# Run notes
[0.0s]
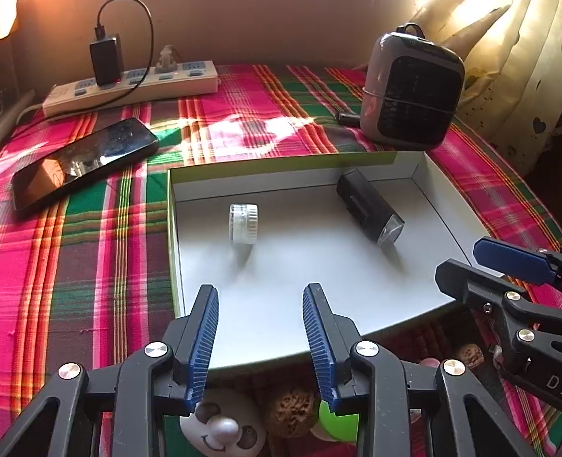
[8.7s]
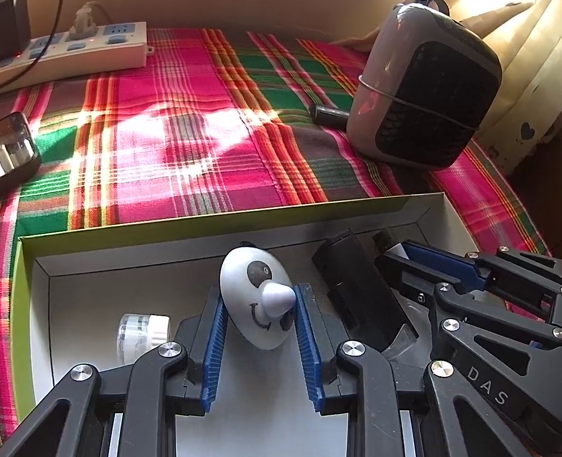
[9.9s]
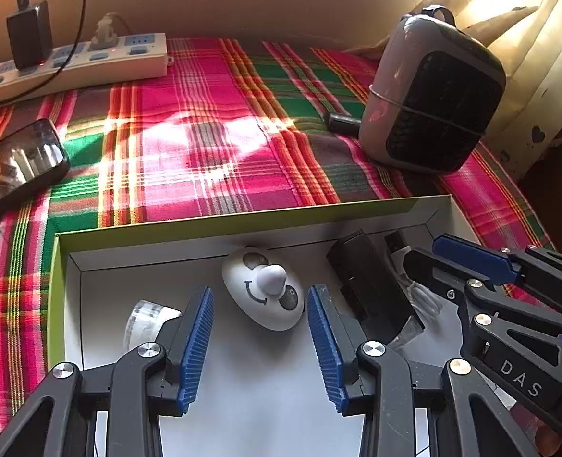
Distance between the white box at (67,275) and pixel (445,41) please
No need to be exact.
262mm
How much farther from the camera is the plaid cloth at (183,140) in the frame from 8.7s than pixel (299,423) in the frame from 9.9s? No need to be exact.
67mm
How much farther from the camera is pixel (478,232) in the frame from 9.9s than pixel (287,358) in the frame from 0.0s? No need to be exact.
103mm
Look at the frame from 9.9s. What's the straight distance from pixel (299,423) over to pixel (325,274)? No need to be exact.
83mm
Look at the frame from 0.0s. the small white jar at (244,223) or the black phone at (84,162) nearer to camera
the small white jar
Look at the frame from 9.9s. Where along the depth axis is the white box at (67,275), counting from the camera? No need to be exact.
108mm
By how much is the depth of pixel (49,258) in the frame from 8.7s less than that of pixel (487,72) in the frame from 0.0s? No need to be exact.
369mm
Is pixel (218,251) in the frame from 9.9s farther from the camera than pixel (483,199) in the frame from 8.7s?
nope
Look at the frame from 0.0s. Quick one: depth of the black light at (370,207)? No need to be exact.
219mm
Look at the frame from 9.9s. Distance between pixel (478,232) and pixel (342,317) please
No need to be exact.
215mm
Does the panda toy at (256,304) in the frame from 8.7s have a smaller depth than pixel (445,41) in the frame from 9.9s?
yep
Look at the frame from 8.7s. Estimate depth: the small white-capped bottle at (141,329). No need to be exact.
93mm
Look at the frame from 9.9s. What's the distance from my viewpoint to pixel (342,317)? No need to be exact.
98mm
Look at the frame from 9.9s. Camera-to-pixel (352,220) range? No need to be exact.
167mm
